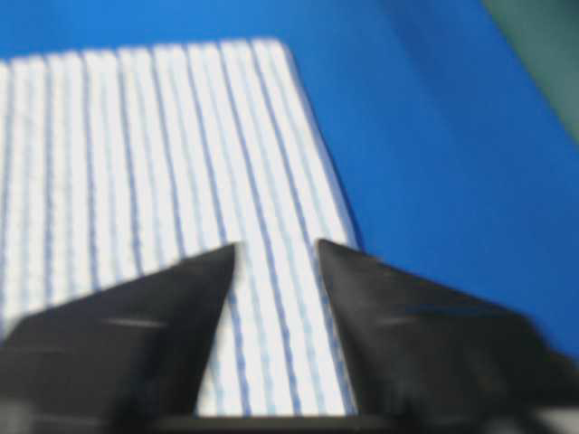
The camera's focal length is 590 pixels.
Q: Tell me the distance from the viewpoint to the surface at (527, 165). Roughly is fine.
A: ~16 inches
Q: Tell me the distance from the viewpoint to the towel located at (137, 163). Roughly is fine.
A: ~15 inches
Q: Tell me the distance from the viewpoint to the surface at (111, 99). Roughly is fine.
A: ~17 inches
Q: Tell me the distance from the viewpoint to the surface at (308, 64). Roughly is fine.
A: ~18 inches
